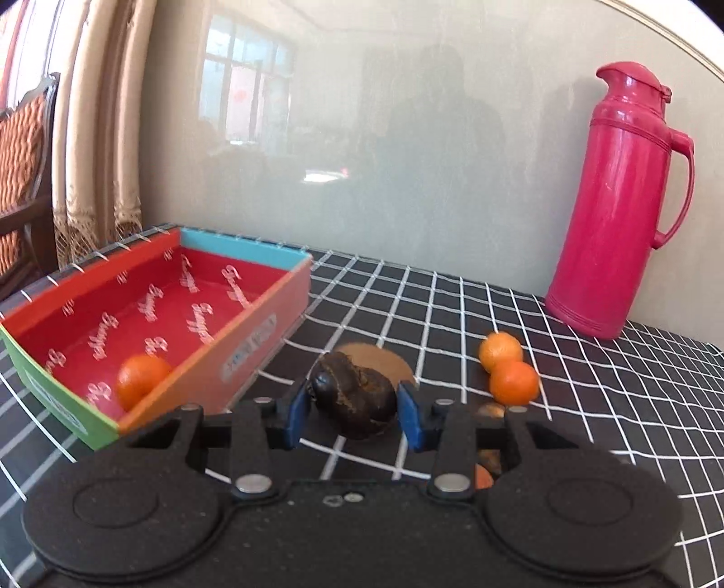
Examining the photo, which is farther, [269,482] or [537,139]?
[537,139]

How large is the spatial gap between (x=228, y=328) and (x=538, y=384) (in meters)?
0.217

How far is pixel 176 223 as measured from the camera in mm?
594

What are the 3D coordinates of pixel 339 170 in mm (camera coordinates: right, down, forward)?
(-24, -209, 483)

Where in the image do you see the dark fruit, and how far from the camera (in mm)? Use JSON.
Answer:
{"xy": [354, 398], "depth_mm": 119}

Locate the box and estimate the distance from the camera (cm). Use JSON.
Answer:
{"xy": [253, 335], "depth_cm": 21.6}

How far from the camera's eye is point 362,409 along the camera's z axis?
4.66 inches

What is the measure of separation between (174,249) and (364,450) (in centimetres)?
28.8

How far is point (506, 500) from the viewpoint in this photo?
0.159ft

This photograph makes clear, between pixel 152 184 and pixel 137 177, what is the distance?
51 mm

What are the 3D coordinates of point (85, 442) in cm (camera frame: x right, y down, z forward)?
(-15.8, 7.9, 13.8)

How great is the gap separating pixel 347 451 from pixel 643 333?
50.0 cm

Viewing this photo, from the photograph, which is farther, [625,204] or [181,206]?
[181,206]

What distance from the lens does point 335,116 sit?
0.449 m

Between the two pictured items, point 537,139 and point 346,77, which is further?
point 346,77

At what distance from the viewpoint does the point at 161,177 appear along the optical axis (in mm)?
560

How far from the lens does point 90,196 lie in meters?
0.465

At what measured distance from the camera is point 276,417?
95 mm

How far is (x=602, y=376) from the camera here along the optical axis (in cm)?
27.8
